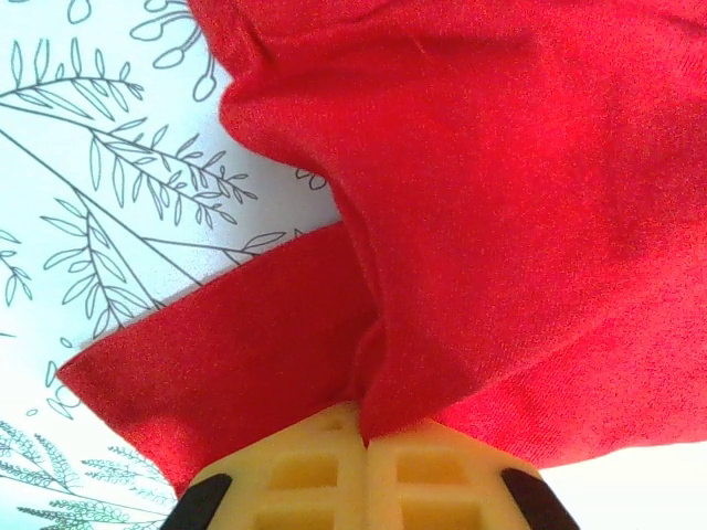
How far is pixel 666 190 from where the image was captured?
0.082 meters

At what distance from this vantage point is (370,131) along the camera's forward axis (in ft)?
0.252

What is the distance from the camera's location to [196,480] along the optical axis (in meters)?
0.063

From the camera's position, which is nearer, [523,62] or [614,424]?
[523,62]

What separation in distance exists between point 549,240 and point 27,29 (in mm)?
101

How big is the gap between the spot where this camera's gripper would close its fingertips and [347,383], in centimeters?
0.9

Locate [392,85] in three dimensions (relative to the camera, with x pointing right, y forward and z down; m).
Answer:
(0.006, 0.077, -0.033)

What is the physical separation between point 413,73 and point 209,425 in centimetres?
8.7

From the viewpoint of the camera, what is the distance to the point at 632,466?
0.119 m

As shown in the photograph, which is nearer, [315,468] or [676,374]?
[315,468]

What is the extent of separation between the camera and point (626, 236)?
0.266 ft

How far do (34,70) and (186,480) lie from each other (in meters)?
0.094

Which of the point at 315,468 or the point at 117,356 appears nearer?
the point at 315,468

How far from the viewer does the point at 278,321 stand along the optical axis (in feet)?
0.310

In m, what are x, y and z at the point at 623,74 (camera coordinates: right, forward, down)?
(0.050, 0.081, -0.036)

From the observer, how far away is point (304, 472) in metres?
0.072

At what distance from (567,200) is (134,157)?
0.083 m

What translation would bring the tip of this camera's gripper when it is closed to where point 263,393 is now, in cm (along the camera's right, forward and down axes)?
(-2.3, 0.5, -0.5)

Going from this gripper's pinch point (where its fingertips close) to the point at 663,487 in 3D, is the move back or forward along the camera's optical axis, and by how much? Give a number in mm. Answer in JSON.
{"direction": "forward", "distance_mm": 29}

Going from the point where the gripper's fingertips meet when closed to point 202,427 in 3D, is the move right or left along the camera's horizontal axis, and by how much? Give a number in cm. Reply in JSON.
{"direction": "left", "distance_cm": 3.8}

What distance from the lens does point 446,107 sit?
0.255 ft

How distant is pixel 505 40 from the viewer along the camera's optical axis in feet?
0.254

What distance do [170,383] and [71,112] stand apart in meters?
0.059

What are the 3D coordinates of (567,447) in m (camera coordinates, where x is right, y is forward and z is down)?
(0.050, 0.101, 0.043)
